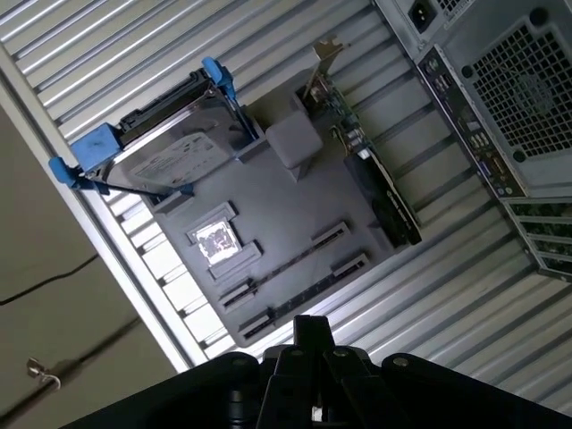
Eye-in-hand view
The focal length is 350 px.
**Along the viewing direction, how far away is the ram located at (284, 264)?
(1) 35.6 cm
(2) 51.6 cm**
(1) 35.6 cm

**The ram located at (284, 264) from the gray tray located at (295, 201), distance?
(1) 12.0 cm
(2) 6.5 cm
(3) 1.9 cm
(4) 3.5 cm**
(2) 6.5 cm

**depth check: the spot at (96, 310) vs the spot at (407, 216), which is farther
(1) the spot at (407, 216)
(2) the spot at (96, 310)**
(2) the spot at (96, 310)

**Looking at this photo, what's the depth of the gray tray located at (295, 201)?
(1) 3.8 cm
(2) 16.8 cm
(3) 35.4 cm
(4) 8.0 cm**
(3) 35.4 cm

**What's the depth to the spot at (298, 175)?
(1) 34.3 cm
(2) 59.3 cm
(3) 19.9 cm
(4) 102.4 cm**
(1) 34.3 cm

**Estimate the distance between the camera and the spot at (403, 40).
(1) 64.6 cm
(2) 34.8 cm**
(2) 34.8 cm

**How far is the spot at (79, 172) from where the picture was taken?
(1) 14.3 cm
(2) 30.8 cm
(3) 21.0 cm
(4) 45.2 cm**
(3) 21.0 cm

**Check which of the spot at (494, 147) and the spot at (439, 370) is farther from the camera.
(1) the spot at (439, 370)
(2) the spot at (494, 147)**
(2) the spot at (494, 147)

